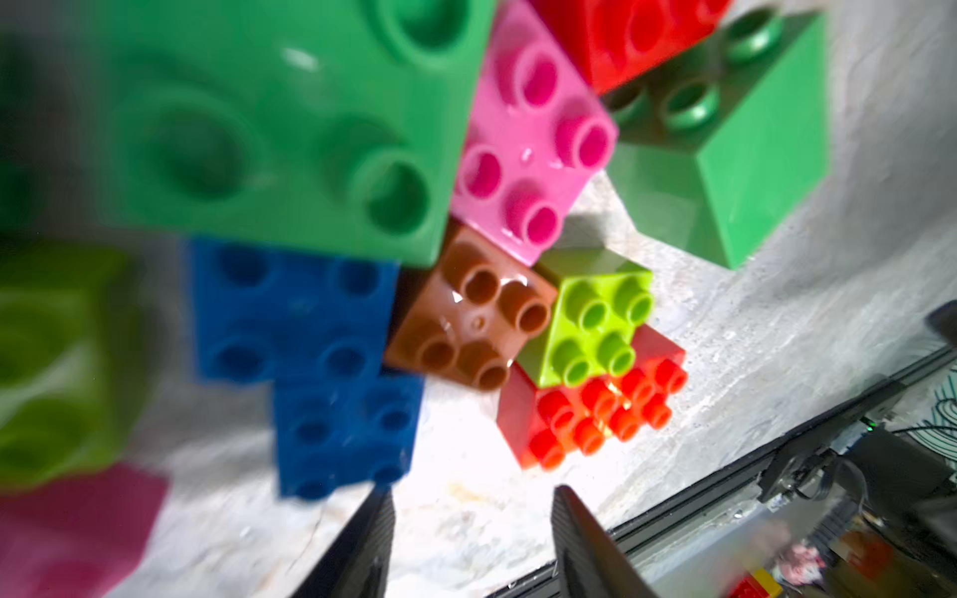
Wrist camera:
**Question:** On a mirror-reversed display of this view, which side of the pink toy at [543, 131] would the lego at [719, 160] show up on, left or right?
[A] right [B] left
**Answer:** B

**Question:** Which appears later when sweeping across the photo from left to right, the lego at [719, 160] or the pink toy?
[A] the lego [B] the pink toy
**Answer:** A

